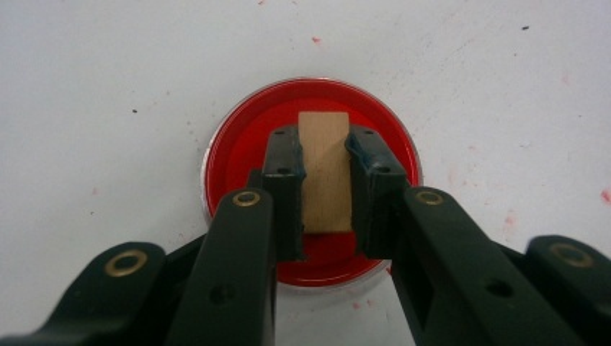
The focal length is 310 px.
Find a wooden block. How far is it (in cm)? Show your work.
Location: (323, 126)
Edges: (323, 113), (327, 233)
Size in pixels = sqrt((327 - 323)^2 + (233 - 113)^2) = 120 px
Physical size: about 3.9 cm
Depth = focal length * physical size / size in pixels = 310 * 3.9 / 120 = 10.1 cm
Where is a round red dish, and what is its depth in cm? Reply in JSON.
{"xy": [268, 111], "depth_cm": 12.1}
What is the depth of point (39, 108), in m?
0.134
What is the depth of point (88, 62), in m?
0.139
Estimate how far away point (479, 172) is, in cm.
12.7
